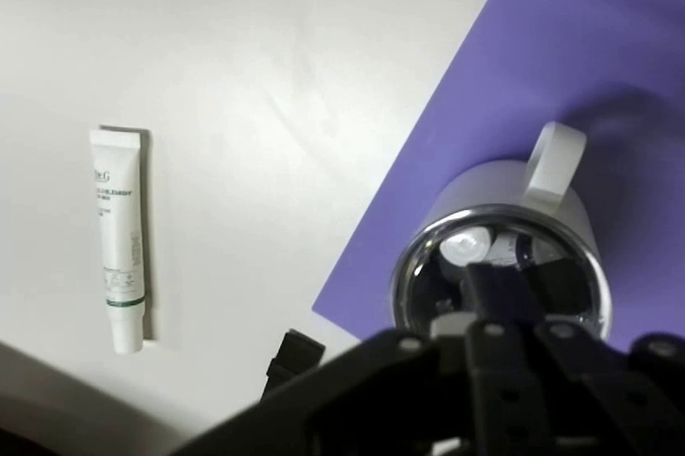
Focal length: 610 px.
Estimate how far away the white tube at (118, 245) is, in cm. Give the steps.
True size ≈ 14.3 cm
Endpoints: (115, 131), (122, 353)
Size in pixels = √((122 − 115)² + (353 − 131)²) = 222 px
Depth = focal length × true size ÷ size in pixels = 610 × 14.3 ÷ 222 = 39.3 cm
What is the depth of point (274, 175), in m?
0.354
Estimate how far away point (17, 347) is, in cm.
44.2
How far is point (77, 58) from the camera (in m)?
0.360
